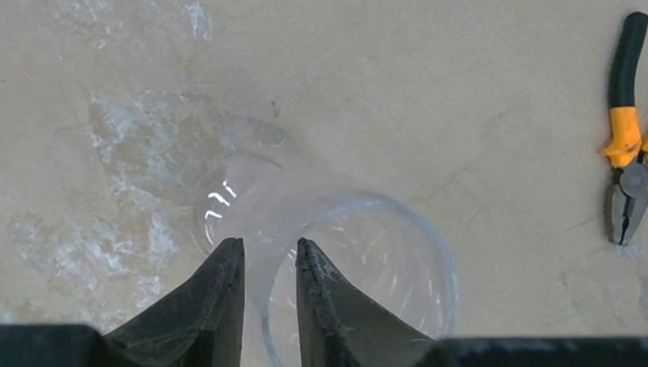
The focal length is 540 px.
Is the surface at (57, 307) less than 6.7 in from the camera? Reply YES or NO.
NO

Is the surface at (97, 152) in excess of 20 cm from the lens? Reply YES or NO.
YES

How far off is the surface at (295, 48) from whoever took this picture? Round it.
I'd say 32 cm.

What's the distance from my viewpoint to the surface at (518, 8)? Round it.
The camera is 33 cm from the surface at (518, 8).

